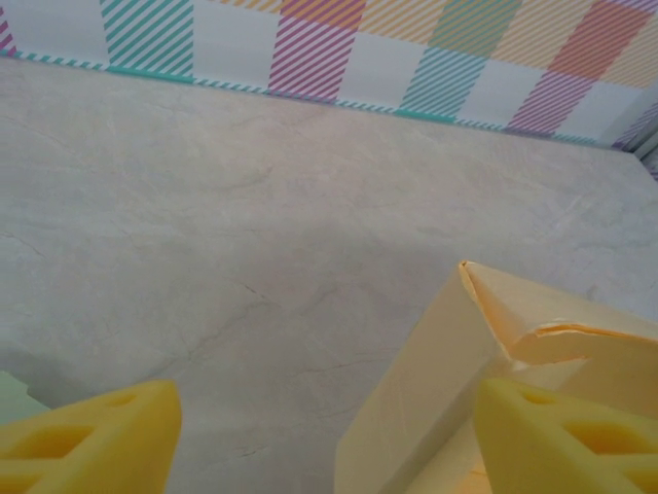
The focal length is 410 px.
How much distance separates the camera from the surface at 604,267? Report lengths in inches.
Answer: The depth is 17.2 in.
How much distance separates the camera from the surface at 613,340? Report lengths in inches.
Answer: The depth is 4.3 in.
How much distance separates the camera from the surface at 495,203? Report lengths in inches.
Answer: The depth is 17.9 in.
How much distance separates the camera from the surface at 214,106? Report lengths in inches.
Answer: The depth is 16.9 in.
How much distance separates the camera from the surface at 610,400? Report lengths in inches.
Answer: The depth is 5.3 in.
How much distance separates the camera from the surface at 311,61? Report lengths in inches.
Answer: The depth is 18.5 in.
